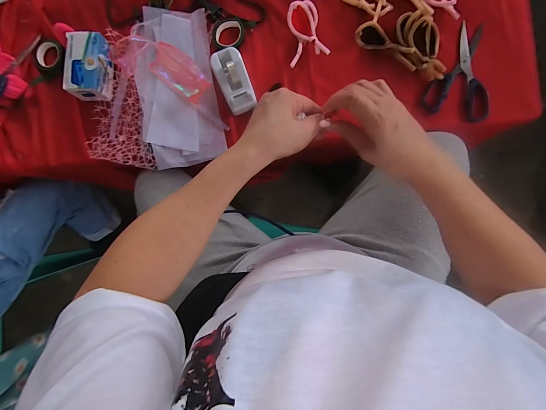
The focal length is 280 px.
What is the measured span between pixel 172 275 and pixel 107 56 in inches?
18.01

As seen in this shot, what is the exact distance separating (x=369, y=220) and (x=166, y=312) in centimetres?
32.7

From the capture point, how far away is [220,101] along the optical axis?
1.673 ft

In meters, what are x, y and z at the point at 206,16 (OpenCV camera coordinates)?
(-0.123, -0.346, 0.508)

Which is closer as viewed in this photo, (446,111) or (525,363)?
(525,363)

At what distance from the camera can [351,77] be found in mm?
501

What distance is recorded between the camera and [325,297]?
231 mm

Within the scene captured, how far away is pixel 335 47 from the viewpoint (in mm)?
506

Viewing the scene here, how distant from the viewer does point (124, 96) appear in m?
0.523

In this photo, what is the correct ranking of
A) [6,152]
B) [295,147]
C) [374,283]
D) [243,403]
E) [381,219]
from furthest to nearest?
[6,152] > [381,219] > [295,147] > [374,283] > [243,403]

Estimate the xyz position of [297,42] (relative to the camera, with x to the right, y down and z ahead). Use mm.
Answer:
(45, -298, 507)

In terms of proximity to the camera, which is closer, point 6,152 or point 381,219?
point 381,219

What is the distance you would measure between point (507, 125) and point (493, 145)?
547 mm

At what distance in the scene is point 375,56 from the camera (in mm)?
500

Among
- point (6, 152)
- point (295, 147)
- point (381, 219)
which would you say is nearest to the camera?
point (295, 147)

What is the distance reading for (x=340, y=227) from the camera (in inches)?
18.75

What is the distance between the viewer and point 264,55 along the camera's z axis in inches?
20.23

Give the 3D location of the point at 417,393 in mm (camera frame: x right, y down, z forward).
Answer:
(80, 104, 153)

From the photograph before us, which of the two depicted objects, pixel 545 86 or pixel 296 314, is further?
pixel 545 86

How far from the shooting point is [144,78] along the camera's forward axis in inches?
19.83

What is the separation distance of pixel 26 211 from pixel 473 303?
0.771 metres

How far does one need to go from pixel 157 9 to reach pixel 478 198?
1.901 feet

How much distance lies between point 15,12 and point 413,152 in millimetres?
753
